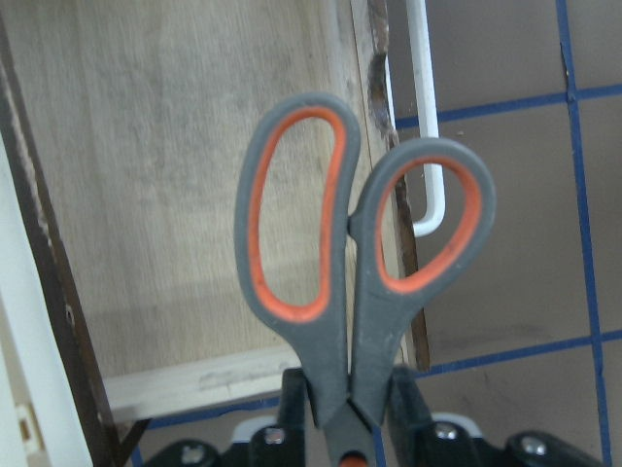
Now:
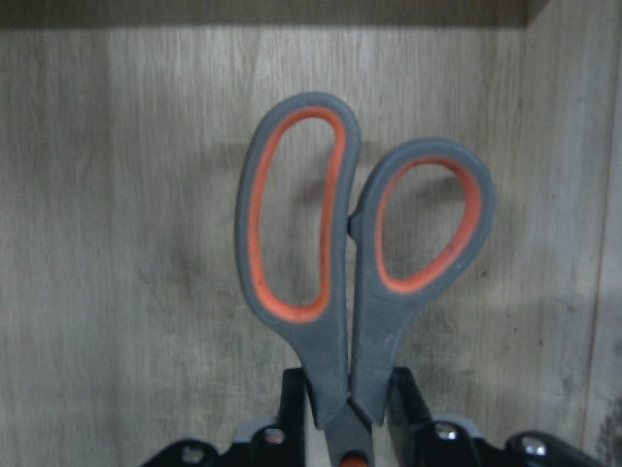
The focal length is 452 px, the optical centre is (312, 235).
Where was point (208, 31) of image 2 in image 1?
out of view
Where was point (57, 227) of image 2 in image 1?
[46, 48]
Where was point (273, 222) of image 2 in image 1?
[177, 34]
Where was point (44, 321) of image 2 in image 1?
[43, 110]
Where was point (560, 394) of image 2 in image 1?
[348, 96]
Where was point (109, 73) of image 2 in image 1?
out of view
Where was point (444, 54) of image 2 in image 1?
out of view
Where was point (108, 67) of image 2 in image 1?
out of view
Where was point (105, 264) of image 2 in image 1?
[78, 69]
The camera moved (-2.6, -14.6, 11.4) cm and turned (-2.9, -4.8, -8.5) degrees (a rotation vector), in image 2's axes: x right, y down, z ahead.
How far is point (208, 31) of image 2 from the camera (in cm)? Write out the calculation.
Match in image 1: out of view, so can't triangulate
Depth ≈ 15.9 cm
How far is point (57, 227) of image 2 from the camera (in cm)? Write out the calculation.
Match in image 1: (46, 48)
Lens distortion: small
Corrected for the turn = (46, 48) rotated by (2.9, 4.8, 8.5) degrees = (120, -5)
Shift in y = -5 − 227 = -232 px
Pixels from centre = -5 − 235 = -240 px
Depth = (focal length × move down − pixels from centre × move ahead) ÷ shift = (452 × (-14.6) − (-240) × 11.4) ÷ (-232) = (-6599.2 − (-2736)) ÷ (-232) = -3863.2 ÷ (-232) = 16.7 cm
